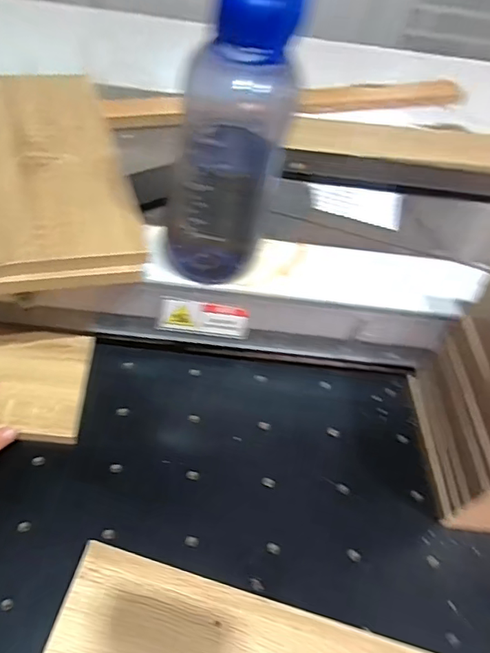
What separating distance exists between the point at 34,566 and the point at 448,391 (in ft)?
1.558

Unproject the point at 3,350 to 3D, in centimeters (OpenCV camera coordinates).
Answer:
(-28.5, 3.0, 56.3)

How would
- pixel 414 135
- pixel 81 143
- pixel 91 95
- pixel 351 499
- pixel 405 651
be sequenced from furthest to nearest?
pixel 414 135 > pixel 91 95 > pixel 81 143 > pixel 351 499 > pixel 405 651

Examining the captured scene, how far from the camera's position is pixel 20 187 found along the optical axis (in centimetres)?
55.2

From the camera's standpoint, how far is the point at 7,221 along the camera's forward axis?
0.509 m

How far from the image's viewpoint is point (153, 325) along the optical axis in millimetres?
594

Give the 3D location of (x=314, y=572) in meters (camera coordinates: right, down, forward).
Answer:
(0.070, 0.246, 0.472)

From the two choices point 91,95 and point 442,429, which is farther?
point 91,95

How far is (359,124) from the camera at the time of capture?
0.887m

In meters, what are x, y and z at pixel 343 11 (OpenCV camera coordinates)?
(0.311, -1.059, 2.195)

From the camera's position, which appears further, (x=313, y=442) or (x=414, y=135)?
(x=414, y=135)

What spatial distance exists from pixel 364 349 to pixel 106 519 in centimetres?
35.9

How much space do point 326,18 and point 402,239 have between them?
180.4 cm

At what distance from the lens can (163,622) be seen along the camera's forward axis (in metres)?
0.383

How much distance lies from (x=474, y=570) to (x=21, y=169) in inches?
25.20

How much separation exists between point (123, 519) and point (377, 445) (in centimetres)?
31.4

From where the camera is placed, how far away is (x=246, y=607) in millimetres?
412

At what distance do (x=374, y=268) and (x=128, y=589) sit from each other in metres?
0.464

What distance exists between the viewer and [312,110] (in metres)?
0.879

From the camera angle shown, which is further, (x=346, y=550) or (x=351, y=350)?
(x=351, y=350)

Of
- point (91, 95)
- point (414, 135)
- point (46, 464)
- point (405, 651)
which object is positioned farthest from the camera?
point (414, 135)

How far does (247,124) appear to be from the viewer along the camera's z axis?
0.499 metres

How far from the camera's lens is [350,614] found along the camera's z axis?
45.3cm
